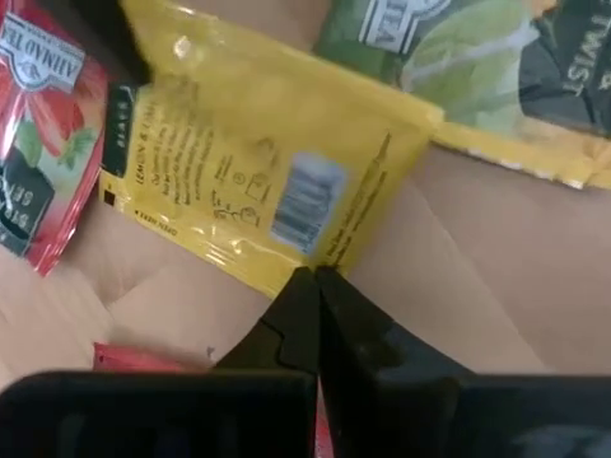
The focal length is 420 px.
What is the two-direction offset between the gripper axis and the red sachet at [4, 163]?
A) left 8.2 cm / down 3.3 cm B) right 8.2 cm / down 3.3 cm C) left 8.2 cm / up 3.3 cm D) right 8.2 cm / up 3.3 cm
C
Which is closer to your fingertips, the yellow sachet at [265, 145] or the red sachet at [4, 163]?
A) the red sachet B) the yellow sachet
B
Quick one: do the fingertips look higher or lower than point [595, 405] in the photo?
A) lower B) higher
B
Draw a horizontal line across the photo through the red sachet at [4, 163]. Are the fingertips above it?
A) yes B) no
B
